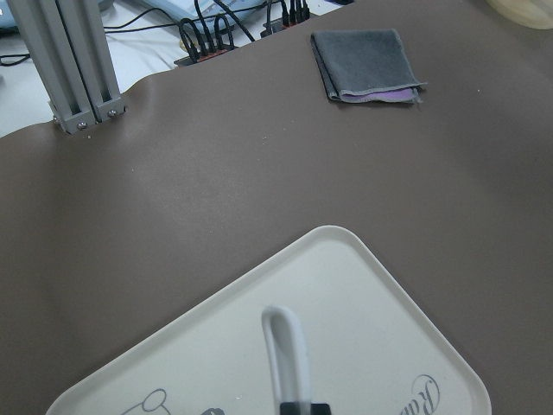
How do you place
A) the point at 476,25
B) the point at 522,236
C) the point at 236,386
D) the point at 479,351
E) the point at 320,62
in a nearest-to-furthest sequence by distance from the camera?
1. the point at 236,386
2. the point at 479,351
3. the point at 522,236
4. the point at 320,62
5. the point at 476,25

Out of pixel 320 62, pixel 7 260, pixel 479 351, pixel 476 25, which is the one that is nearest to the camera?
pixel 7 260

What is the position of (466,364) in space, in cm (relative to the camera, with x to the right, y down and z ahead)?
(16.6, 13.6, 35.2)

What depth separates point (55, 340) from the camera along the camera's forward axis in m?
0.322

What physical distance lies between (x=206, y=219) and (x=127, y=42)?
397 millimetres

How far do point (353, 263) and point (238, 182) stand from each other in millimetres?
143

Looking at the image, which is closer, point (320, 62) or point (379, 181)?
point (379, 181)

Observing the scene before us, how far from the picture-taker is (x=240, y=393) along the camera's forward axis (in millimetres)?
322

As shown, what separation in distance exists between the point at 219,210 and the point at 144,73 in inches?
12.73

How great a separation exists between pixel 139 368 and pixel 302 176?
0.797 ft

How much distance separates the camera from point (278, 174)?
433 mm

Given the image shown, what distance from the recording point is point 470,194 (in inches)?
18.09

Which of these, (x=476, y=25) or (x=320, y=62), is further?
(x=476, y=25)

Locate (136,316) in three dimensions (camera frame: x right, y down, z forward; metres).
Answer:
(-0.119, 0.090, 0.340)

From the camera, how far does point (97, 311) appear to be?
338 millimetres

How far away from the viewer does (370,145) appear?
0.473 meters

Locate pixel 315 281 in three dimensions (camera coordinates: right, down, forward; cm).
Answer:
(3.7, 6.7, 37.9)

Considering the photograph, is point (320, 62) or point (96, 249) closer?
point (96, 249)

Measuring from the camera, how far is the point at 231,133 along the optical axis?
17.72 inches

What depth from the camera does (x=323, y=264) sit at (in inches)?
15.28

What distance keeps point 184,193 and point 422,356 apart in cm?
27.1

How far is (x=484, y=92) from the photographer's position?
0.552 m

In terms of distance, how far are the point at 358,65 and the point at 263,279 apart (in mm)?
317
